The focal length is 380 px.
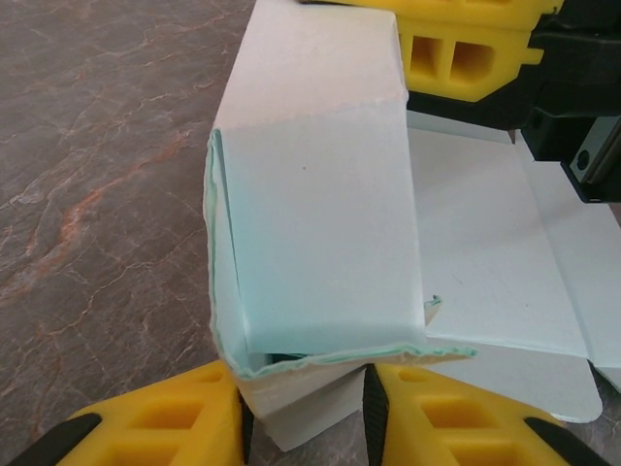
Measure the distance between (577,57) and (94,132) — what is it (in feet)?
0.716

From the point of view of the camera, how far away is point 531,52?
0.088 metres

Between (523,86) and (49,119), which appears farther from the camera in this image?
(49,119)

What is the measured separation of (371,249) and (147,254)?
0.127m

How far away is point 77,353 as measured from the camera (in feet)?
0.465

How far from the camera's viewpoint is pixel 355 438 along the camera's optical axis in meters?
0.137

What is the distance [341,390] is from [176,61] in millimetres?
247

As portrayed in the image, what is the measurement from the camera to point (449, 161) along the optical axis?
23.4 centimetres

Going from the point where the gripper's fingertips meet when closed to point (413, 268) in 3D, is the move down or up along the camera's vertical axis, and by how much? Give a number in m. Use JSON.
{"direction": "up", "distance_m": 0.028}

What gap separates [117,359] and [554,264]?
0.210 metres

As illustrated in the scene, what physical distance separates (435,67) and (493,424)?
0.278 ft

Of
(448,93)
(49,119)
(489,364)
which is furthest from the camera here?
(49,119)

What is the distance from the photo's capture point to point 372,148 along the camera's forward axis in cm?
7.1

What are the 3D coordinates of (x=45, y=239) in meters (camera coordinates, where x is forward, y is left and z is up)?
(0.168, 0.116, -0.002)

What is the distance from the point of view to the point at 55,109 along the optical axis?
21.7 centimetres

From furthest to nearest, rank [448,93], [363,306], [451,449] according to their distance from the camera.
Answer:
[448,93]
[363,306]
[451,449]

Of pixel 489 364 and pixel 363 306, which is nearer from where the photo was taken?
pixel 363 306

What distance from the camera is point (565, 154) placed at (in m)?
0.127

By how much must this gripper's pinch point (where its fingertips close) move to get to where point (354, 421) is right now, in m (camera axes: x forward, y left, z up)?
(0.047, -0.017, -0.035)

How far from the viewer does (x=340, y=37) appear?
0.287 ft

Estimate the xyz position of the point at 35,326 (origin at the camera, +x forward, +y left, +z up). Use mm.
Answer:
(146, 104, -36)

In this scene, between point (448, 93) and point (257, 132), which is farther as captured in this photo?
point (448, 93)

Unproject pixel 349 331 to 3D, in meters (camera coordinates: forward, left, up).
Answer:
(0.077, -0.009, -0.020)

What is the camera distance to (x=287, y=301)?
0.254 ft

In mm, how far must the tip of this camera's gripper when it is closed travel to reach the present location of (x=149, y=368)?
79

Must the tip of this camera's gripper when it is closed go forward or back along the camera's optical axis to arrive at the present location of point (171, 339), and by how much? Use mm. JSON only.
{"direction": "forward", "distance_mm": 56}

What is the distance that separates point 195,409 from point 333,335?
1.16 inches
